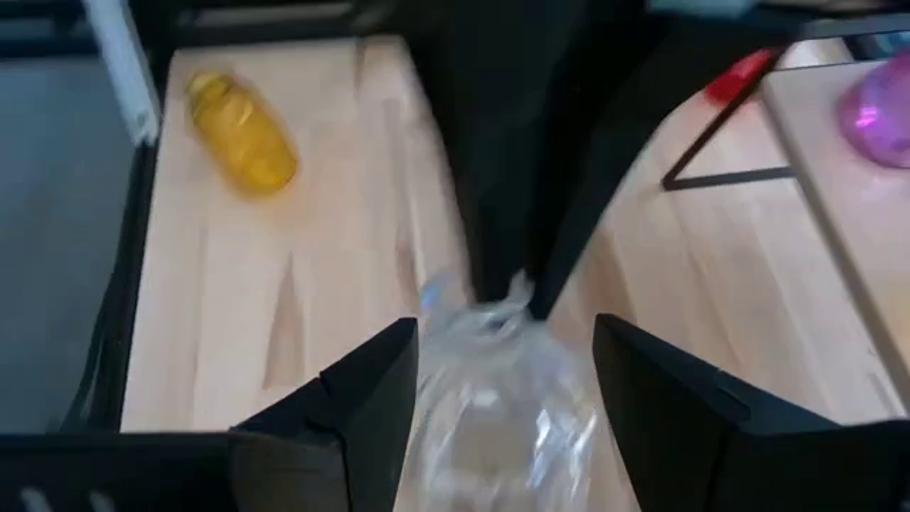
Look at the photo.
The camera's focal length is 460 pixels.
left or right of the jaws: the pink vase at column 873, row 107 Right
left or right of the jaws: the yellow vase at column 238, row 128 Left
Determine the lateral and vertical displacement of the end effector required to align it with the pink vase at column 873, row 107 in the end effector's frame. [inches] Right by 8.7 inches / up by 1.7 inches
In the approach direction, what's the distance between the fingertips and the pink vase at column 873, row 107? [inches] 7.0 inches
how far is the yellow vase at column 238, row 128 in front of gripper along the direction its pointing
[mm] 264 millimeters
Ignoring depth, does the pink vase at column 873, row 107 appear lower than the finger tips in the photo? No
